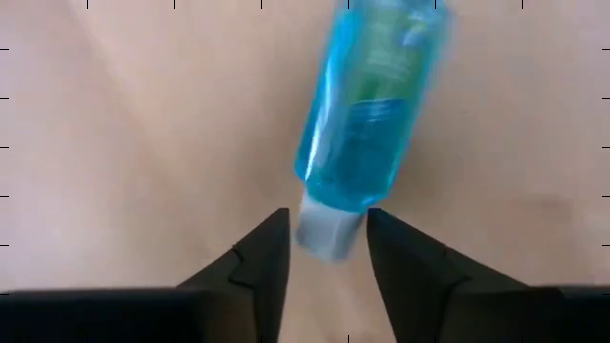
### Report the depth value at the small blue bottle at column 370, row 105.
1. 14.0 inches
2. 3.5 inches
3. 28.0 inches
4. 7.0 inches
2

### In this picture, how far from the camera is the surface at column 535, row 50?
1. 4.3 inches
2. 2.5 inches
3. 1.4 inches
1

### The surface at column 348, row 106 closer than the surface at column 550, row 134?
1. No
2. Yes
2

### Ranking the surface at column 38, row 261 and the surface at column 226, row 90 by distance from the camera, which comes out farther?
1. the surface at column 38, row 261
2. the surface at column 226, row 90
1

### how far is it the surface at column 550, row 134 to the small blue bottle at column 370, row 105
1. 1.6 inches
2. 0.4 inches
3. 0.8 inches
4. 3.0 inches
4

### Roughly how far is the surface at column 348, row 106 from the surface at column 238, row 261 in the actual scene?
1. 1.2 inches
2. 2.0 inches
2

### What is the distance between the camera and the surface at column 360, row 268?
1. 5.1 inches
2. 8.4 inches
1

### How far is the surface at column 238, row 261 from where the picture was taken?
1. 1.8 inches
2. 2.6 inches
2

